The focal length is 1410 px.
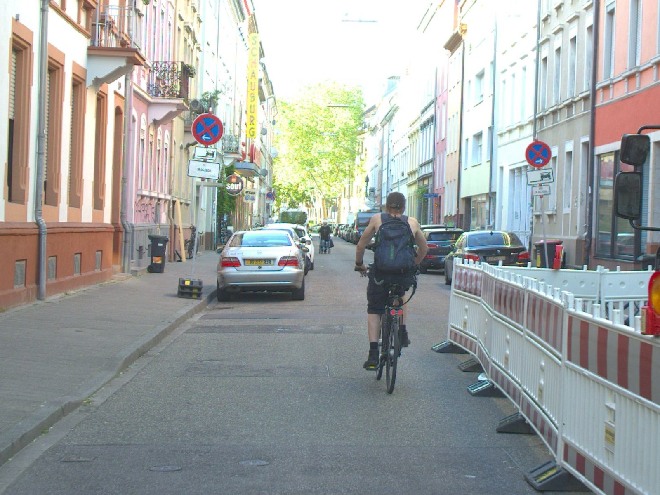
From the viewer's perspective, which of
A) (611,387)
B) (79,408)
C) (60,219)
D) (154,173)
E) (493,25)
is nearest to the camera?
(611,387)

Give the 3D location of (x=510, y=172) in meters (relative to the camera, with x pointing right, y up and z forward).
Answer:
(7.33, 3.05, 57.55)

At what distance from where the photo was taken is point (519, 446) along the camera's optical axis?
9.72m

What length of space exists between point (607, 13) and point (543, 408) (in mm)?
30284

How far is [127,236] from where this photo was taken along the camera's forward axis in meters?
31.2

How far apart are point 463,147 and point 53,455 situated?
66387 mm

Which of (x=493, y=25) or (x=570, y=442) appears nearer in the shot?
(x=570, y=442)

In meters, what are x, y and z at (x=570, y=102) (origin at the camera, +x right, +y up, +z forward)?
(7.62, 4.56, 44.78)

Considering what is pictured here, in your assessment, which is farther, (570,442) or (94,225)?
(94,225)

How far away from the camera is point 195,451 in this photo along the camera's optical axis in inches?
362

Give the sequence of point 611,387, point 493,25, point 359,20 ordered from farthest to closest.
point 493,25 > point 359,20 > point 611,387

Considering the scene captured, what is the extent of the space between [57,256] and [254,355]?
7.01 m

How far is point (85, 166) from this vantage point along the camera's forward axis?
26022 mm

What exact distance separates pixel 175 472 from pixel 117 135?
21.0 m

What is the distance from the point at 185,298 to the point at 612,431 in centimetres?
1817

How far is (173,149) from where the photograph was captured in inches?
1576

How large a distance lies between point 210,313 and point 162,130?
45.0ft

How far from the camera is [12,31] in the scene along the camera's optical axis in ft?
61.5

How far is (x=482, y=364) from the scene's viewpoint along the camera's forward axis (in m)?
14.5

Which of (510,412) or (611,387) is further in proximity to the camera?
(510,412)

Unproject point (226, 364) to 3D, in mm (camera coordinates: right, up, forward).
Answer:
(-1079, -1219, 14777)

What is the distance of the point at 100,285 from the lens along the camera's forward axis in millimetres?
26430

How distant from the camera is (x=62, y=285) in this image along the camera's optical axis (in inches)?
896
